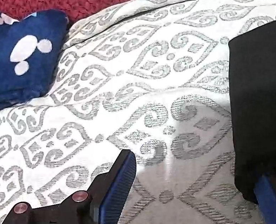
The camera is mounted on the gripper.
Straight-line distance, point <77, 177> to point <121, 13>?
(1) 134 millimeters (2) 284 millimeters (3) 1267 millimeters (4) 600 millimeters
2
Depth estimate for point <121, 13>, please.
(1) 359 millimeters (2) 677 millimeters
1
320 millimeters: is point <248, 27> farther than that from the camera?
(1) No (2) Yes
1
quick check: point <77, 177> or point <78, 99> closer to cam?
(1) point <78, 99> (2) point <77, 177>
2
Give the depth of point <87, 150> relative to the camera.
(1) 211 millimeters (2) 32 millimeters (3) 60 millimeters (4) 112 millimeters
1
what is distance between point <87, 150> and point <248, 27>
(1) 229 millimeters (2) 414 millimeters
1
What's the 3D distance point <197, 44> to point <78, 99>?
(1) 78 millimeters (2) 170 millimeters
2
